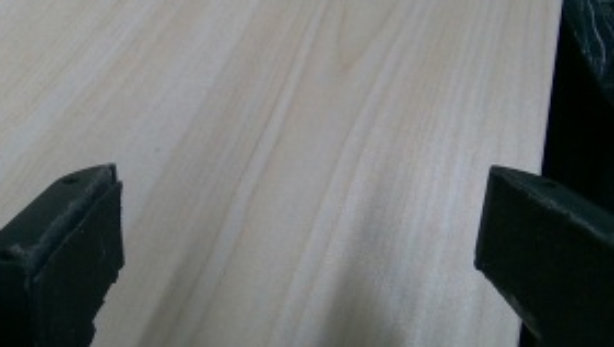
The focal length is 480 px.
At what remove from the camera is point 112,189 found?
0.269ft

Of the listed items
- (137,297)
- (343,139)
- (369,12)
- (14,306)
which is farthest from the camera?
(369,12)

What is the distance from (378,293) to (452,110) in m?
0.068

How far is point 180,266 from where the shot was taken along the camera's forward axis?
0.125 m

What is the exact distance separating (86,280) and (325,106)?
10.0 cm

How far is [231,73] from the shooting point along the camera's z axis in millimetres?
155

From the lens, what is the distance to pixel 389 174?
148 millimetres

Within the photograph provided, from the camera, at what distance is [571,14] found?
24.1cm

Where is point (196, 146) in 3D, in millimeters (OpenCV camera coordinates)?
(-34, -8, 142)

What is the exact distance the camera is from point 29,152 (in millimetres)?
132

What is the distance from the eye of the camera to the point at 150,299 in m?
0.121

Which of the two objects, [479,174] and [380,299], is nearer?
[380,299]

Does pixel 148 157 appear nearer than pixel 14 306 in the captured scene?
No

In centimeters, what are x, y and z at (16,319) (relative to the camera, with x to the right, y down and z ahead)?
(-3.8, 1.9, 5.9)

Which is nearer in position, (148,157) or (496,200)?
(496,200)

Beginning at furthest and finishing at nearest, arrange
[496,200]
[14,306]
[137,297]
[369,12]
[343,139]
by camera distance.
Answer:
[369,12] > [343,139] > [137,297] > [496,200] > [14,306]

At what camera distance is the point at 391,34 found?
0.571 feet

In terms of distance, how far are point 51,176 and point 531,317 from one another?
0.121 metres

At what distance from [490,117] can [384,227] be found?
0.185 feet

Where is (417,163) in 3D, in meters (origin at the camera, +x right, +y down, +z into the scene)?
(0.034, -0.003, 0.152)

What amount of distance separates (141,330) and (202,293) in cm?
1.8

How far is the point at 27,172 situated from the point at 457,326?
126 millimetres

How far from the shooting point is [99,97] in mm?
144
